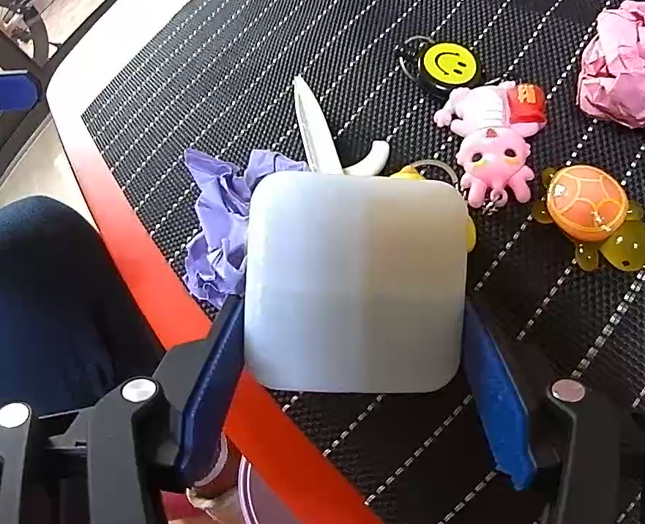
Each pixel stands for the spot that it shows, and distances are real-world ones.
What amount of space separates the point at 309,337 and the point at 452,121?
0.282 feet

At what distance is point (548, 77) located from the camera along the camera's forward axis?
141 millimetres

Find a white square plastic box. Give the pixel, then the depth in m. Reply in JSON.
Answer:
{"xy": [354, 279], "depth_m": 0.108}

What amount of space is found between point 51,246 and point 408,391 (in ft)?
0.905

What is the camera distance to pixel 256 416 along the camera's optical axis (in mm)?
144

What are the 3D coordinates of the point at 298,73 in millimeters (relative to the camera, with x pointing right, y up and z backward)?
(-12, 85, -191)

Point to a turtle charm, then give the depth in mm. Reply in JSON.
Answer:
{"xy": [596, 206], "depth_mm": 111}

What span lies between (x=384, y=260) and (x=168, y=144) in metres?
0.148

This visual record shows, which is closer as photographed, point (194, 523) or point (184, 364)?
point (184, 364)

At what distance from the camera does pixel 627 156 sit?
0.398 ft

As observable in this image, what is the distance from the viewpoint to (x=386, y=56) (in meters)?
0.173

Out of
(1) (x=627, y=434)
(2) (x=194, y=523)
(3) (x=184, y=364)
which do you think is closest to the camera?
(1) (x=627, y=434)

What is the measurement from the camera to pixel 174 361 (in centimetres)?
9.4

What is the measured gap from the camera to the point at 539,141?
0.136 m

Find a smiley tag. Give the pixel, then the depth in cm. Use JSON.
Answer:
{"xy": [449, 61], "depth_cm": 14.6}

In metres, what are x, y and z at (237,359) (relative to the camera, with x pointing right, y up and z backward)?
(-0.021, -0.025, -0.110)

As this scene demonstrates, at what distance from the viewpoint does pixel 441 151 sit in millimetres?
149

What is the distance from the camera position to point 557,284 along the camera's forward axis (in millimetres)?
121

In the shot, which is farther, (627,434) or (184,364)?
(184,364)
